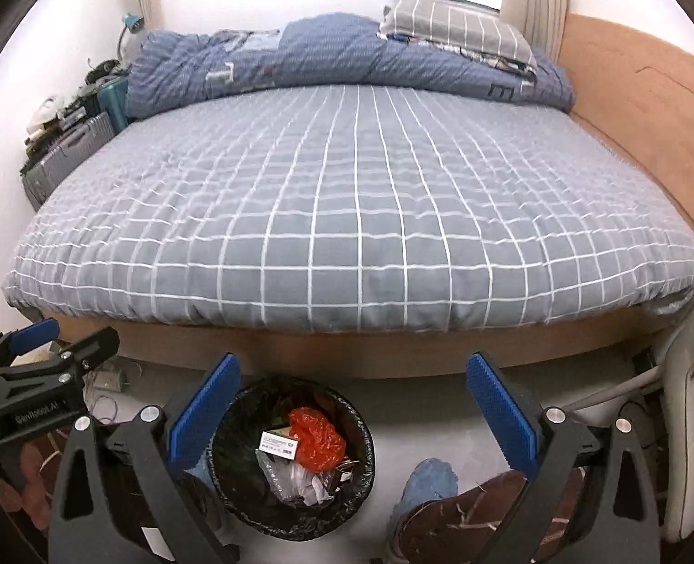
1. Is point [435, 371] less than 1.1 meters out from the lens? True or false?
true
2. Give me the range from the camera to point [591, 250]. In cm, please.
27.9
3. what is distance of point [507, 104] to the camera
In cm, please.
84.1
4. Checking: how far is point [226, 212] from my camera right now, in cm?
33.0
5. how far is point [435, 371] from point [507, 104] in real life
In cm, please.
108.4
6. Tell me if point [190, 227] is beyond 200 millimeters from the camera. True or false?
true
